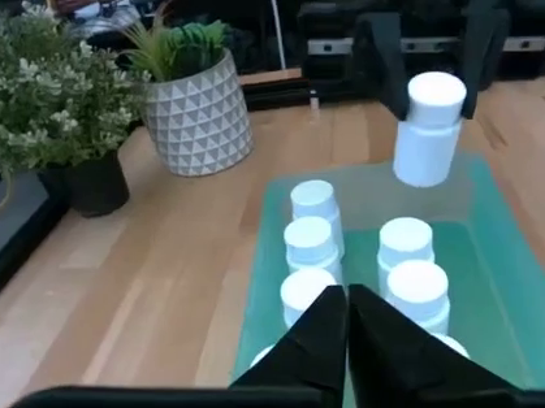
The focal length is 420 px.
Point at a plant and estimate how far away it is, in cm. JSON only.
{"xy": [42, 105], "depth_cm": 38.8}
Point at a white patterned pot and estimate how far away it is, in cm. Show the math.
Location: (198, 124)
Edge pixels: (184, 78), (220, 170)
Size in the image = sqrt((220 - 184)^2 + (170 - 78)^2) = 99 px
Real size: about 12.1 cm
Distance = focal length * real size / size in the image = 420 * 12.1 / 99 = 51.3 cm
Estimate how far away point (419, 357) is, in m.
0.067
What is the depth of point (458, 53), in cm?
30.1
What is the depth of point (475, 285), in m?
0.341
